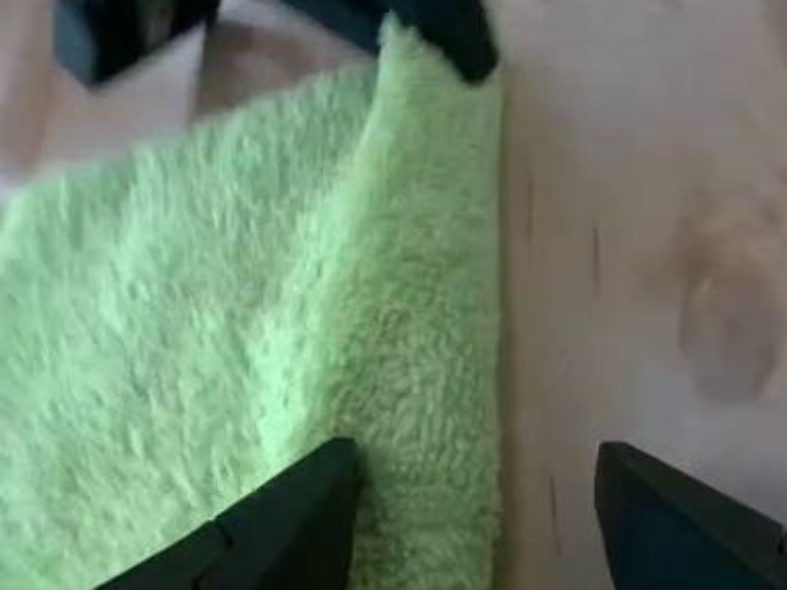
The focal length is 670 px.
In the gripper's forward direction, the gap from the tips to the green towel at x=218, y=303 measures 5.6 cm.
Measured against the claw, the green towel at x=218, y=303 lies left.
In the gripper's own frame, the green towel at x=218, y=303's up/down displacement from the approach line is 1.4 cm up.
